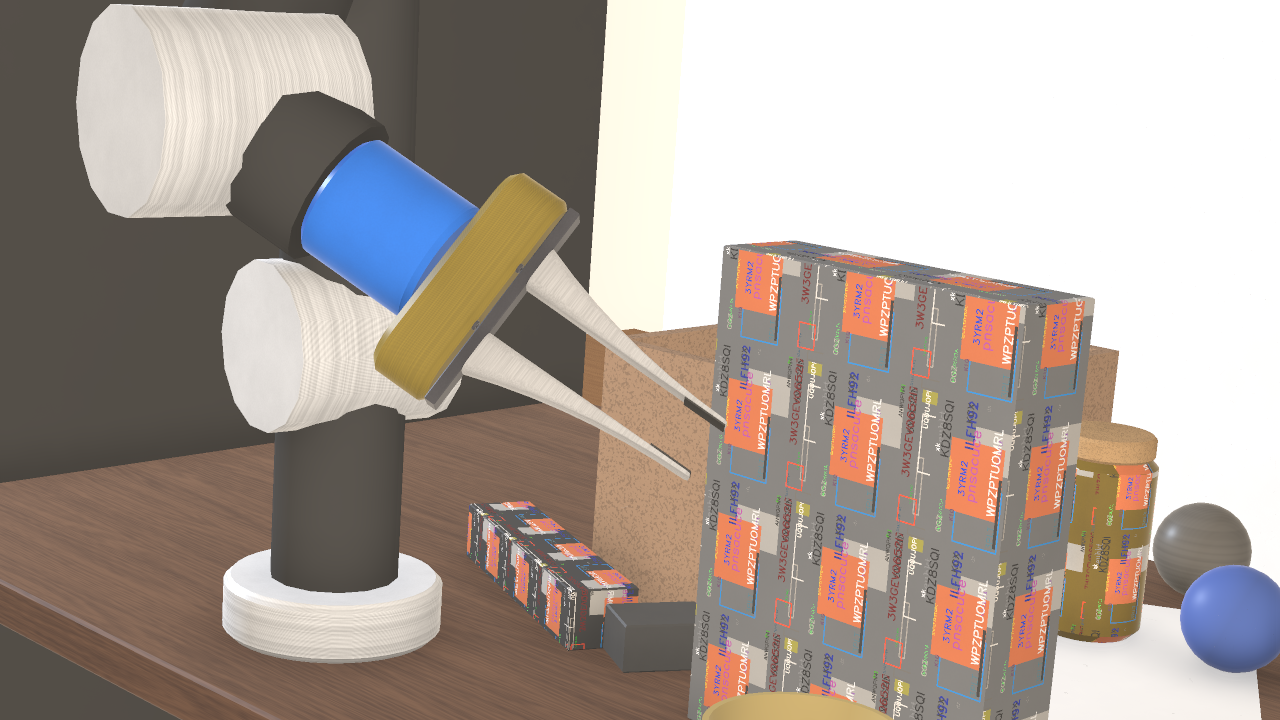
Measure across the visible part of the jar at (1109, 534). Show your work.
Real span ≈ 14.0 cm
Edges: (1098, 642), (1122, 424)
Apparent span = √((1122 - 1098)² + (642 - 424)²) = 219 px
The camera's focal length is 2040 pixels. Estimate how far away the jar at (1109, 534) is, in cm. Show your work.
Distance = focal length · real span / apparent span = 2040 · 14.0 / 219 = 130.4 cm
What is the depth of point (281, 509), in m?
1.202
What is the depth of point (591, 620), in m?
1.232
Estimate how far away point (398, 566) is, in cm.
125.7
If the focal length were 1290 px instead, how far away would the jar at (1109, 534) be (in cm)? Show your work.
Distance = focal length · real span / apparent span = 1290 · 14.0 / 219 = 82.5 cm
